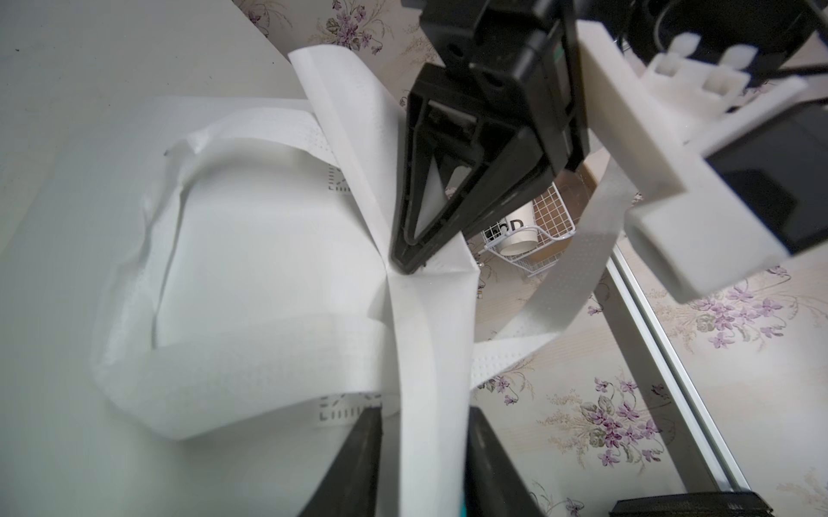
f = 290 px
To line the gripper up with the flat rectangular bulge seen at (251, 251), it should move 0.076 m left and 0.032 m up.
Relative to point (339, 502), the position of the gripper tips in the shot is higher.
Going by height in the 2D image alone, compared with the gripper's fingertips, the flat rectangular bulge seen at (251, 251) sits higher.
